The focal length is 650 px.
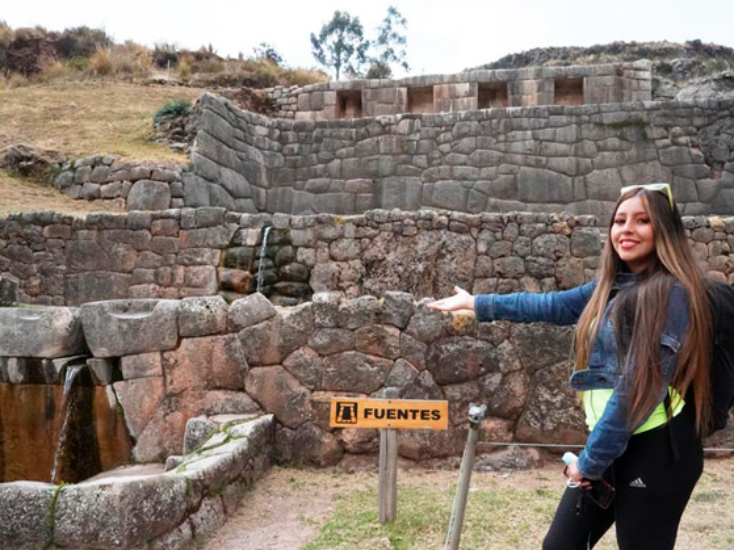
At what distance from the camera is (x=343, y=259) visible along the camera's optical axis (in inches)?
344

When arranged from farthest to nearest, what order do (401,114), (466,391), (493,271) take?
(401,114), (493,271), (466,391)

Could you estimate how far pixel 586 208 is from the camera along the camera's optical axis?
11.7m

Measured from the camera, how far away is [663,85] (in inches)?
778

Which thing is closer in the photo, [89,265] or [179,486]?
[179,486]

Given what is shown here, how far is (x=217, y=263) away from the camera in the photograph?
8.91m

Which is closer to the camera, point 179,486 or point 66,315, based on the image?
point 179,486

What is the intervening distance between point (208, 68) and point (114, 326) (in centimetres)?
1915

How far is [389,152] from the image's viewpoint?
1243 cm

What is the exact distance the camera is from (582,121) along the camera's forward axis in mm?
11970

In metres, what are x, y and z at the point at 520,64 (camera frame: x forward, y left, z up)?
(34.92, -8.29, 11.37)

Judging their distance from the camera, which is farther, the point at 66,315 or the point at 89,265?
the point at 89,265

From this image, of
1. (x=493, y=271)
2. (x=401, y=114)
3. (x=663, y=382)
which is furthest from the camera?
(x=401, y=114)

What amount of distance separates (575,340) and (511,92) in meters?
12.7

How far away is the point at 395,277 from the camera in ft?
28.1

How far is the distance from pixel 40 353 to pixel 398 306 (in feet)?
8.79

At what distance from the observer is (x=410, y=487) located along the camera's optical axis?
410cm

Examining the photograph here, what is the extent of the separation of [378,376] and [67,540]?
2.18 m

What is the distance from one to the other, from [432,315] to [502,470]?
1.13 meters

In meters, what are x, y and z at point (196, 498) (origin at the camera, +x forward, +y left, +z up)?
(3.41, 0.89, -1.16)

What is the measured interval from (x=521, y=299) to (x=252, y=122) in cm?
1129

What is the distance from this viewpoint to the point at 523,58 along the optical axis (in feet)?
118

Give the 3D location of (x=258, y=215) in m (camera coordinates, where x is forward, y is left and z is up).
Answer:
(9.04, 1.53, 0.83)
